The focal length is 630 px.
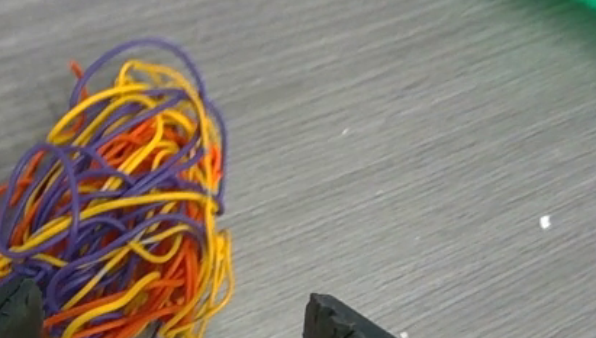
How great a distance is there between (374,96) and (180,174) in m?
0.102

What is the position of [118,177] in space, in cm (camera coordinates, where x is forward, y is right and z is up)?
(16.1, -4.8, -0.2)

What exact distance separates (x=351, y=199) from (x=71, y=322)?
4.86 inches

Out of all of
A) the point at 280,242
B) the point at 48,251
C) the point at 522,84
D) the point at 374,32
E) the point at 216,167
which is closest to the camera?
the point at 48,251

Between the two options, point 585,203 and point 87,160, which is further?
point 585,203

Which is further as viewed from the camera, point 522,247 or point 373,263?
point 522,247

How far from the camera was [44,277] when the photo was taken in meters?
0.150

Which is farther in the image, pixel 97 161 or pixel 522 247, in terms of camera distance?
pixel 522 247

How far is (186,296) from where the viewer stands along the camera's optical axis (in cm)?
16.8

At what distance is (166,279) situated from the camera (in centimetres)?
16.0

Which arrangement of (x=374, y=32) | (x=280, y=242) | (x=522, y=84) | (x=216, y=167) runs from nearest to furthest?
1. (x=216, y=167)
2. (x=280, y=242)
3. (x=374, y=32)
4. (x=522, y=84)

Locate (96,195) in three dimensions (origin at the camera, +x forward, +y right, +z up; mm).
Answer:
(158, -52, -7)

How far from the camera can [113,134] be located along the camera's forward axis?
0.558ft

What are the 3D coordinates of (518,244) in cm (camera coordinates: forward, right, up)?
(26.8, 8.6, -3.1)

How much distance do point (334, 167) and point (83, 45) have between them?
98mm

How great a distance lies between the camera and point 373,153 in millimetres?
244

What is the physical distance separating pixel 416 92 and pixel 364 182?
43 mm

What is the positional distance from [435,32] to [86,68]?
0.456 feet

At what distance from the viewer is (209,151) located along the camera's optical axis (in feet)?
0.599

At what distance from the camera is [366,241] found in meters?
0.237

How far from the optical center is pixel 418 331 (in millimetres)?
241

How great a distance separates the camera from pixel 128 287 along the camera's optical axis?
15.3 cm

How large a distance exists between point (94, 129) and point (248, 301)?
0.261 ft
